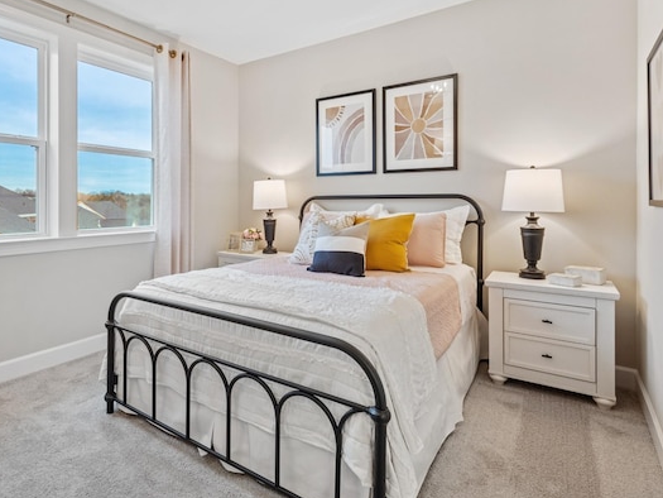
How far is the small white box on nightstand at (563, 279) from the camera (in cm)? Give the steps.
Edges: (546, 277), (582, 282)
Actual size ≈ 21.5 cm
Size in the image = √((582 - 546)² + (282 - 277)²) = 36 px
Focal length ≈ 430 px
Distance = focal length · actual size / size in the image = 430 · 21.5 / 36 = 256.8 cm
